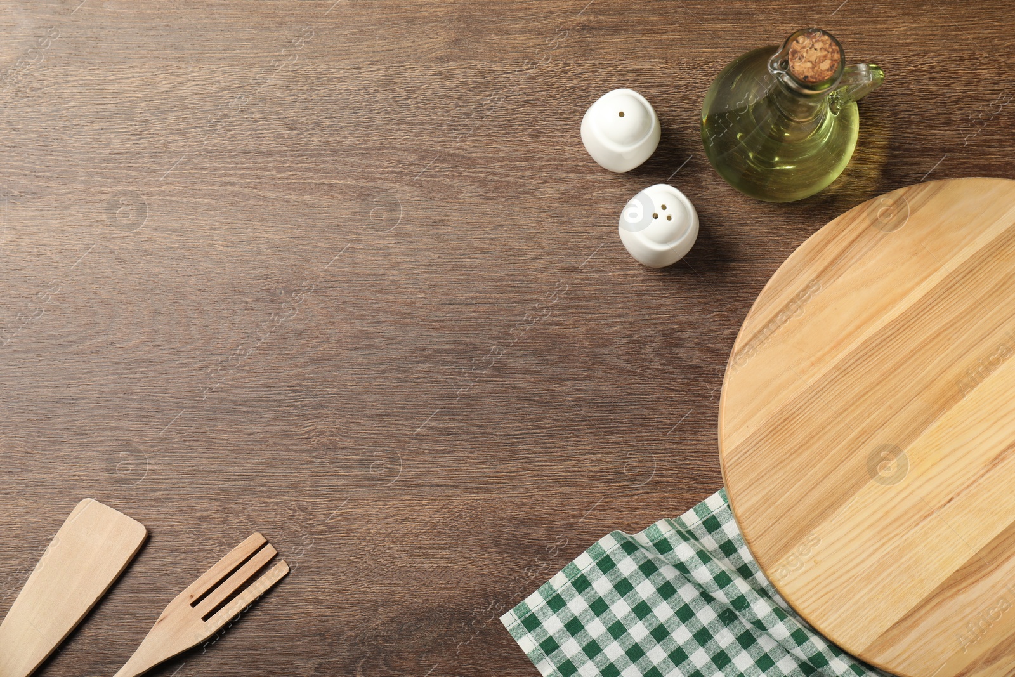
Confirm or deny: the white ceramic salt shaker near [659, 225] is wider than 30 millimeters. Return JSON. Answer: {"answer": true}
